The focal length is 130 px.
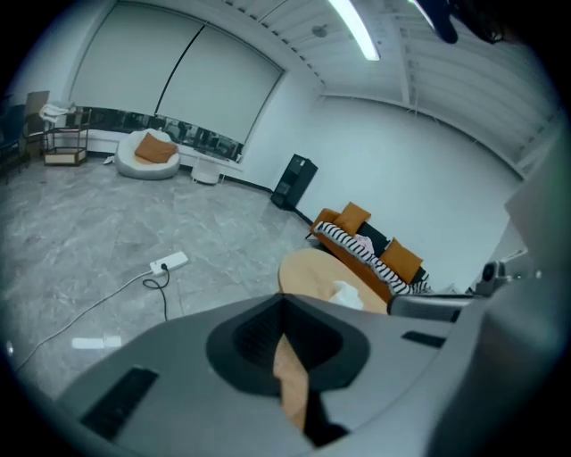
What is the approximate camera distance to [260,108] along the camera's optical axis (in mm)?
2105

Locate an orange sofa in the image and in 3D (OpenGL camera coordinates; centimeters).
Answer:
(360, 260), at (83.3, -33.4, -132.3)

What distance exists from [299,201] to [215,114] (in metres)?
2.279

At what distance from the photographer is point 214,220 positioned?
1.240m

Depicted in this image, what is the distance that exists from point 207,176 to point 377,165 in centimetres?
259.2

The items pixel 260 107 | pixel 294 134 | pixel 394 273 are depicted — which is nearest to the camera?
pixel 394 273

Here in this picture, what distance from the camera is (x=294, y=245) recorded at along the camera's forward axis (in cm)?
159.2

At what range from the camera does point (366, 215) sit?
1794 millimetres

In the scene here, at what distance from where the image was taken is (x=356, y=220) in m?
1.773

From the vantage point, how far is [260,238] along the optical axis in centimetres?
137.5

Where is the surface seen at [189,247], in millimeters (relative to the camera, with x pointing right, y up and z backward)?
(-658, -128, -827)

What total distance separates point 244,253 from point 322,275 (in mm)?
732

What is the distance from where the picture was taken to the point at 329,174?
2.286 meters

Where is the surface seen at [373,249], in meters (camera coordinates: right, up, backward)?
(1.158, -0.261, -1.548)

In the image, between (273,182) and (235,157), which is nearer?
(235,157)

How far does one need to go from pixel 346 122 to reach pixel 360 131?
1.243 feet

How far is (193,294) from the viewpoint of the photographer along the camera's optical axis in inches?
23.31

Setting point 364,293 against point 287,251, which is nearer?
point 364,293
